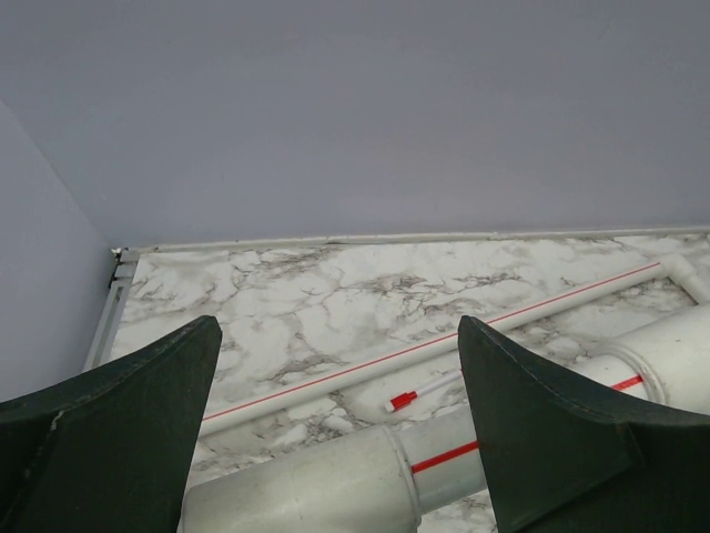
Let me know the depth of the surface at [600, 334]. Report lengths in cm.
=> 59.3
From where this photo was taken, how far away is the surface at [636, 68] (cm)?
=> 49.7
Report the depth value at the surface at [440, 307]. Report lengths in cm.
=> 61.7
What's the z-distance of the surface at [401, 235] from the camera (cm)?
=> 69.6
the depth at the surface at [243, 450] (cm)?
=> 49.8
From the surface at [391, 315], how far is the surface at [243, 450] (cm)?
=> 25.4
Let me know whether the surface at [21, 241] is farther from the camera than 30 centimeters.
=> yes
Estimate the camera's range to the surface at [391, 315]. Report lengths in cm.
=> 60.9
